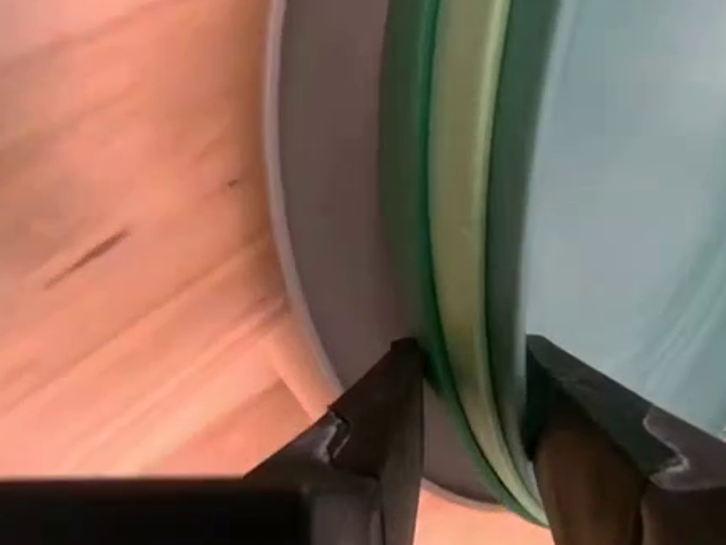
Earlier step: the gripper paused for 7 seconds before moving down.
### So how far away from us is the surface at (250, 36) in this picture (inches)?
5.0 inches.

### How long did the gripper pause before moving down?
7 seconds

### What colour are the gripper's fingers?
The gripper's fingers are mostly black or very dark.

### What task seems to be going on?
Gripping round dishes by the rim

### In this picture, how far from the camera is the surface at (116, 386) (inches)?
4.9 inches.

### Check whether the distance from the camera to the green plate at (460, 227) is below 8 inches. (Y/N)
Y.

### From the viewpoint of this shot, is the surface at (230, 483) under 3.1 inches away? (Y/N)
Y.

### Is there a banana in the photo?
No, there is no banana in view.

